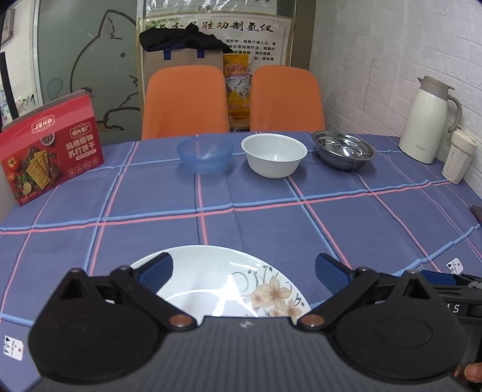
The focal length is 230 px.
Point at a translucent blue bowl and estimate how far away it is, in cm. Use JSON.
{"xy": [213, 147], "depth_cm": 42.5}
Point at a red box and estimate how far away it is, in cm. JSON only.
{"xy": [64, 150], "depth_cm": 32.4}
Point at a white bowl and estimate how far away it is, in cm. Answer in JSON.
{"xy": [282, 149], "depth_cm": 43.0}
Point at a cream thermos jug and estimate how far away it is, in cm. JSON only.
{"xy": [420, 139], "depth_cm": 49.5}
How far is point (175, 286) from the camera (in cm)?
20.0
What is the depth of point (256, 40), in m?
1.131
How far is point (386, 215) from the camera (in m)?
0.326
